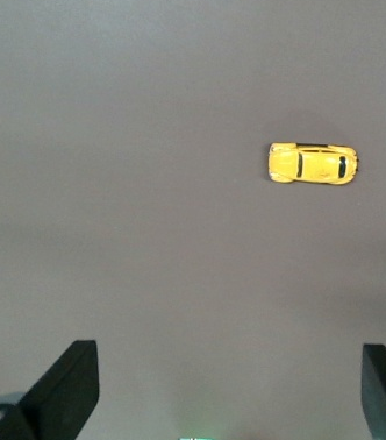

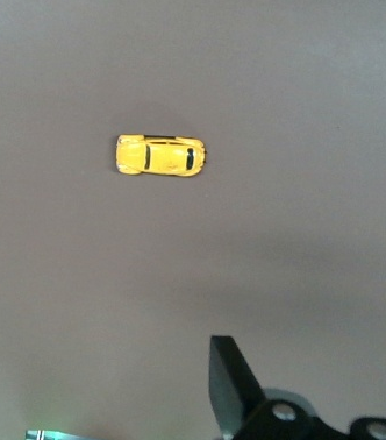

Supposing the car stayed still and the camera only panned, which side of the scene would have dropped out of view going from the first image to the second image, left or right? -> left
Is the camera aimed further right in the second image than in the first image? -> yes
